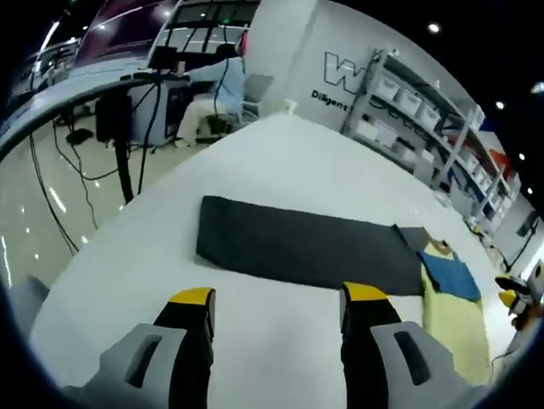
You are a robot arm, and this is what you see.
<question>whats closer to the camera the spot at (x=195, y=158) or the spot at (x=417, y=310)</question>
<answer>the spot at (x=417, y=310)</answer>
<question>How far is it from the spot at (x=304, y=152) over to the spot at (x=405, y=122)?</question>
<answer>2713 millimetres</answer>
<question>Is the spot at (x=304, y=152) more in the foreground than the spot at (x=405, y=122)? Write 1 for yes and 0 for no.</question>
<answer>1</answer>
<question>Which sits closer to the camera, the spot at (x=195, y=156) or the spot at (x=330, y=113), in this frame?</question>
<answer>the spot at (x=195, y=156)</answer>
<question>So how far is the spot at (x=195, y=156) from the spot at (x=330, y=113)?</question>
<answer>2527 millimetres</answer>
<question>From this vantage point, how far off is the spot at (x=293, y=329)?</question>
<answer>119 millimetres</answer>
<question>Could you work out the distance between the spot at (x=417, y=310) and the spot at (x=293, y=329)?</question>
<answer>180 millimetres</answer>
